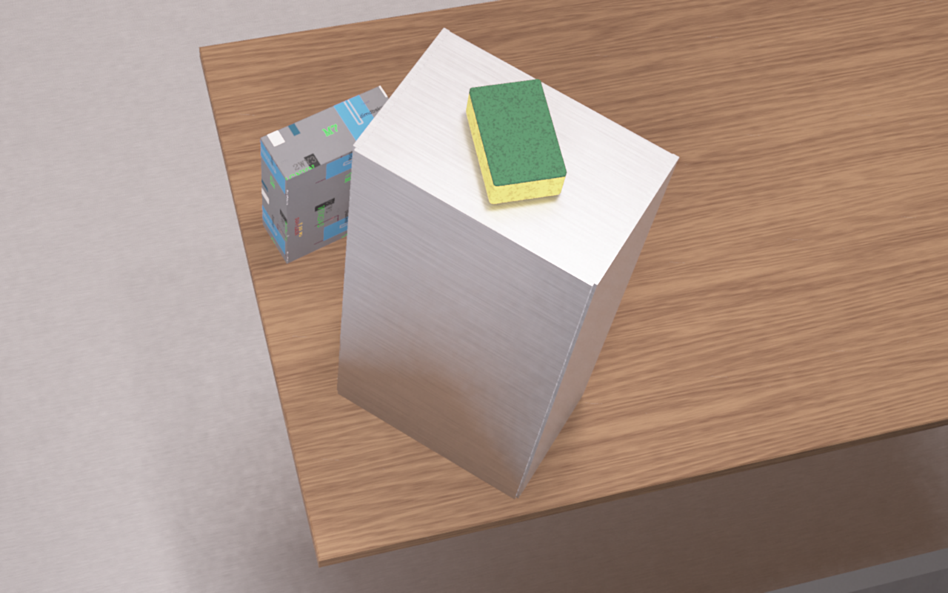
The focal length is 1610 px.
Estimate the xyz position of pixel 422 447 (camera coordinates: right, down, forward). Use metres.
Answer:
(-0.063, 0.186, 1.987)

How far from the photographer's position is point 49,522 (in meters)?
2.714

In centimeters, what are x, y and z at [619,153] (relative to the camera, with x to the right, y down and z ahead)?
(13.9, -13.6, 153.4)

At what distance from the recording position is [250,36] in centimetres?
320.5

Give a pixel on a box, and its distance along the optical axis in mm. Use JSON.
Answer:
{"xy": [313, 175], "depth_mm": 1923}

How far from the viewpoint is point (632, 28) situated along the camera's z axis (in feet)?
7.589

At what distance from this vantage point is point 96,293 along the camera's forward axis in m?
2.915

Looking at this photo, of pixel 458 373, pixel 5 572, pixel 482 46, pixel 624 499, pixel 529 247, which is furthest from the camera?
pixel 624 499

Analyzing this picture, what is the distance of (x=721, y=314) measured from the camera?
83.26 inches

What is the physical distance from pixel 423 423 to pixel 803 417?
498mm

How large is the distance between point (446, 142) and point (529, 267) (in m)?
0.143

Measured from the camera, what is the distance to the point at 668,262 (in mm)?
2142

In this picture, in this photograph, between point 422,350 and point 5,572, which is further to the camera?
point 5,572

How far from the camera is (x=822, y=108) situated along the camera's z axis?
228.3cm

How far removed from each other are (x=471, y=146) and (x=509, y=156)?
5.8 cm

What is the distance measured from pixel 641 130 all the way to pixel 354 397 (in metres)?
0.576

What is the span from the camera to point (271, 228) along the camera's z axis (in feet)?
6.800

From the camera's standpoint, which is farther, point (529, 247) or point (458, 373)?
point (458, 373)
